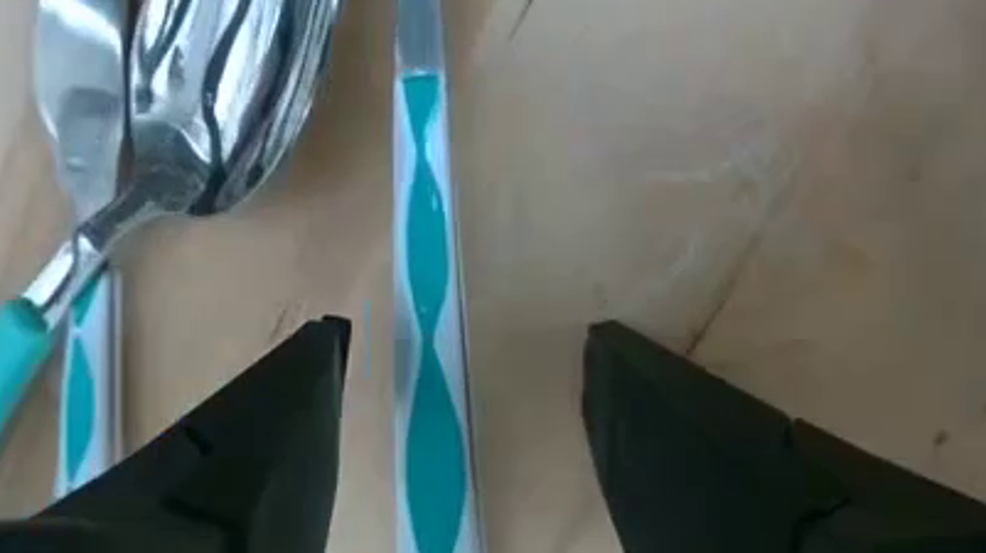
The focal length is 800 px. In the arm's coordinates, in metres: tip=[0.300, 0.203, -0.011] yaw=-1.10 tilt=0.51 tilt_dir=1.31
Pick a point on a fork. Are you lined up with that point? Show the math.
Fork: at (424, 207)
Going straight down, the gripper lands at: (489, 363)
Error right in the picture ≈ -0.007 m
Error up in the picture ≈ 0.021 m
Picture right, in the arm's axes = (cos(yaw), sin(yaw)) = (cos(-1.10), sin(-1.10)) = (0.454, -0.891)
Picture up, in the arm's axes = (-sin(yaw), cos(yaw)) = (0.891, 0.454)
Move = error right · picture right + error up · picture up = -0.007 · (0.454, -0.891) + 0.021 · (0.891, 0.454) = (0.016, 0.016) m
New position = tip + move = (0.300, 0.203) + (0.016, 0.016) = (0.316, 0.219) m
Distance to move = √(0.016² + 0.016²) = 0.023 m
Lined up (within 0.02 m)? 0.023 ≥ 0.02, so no
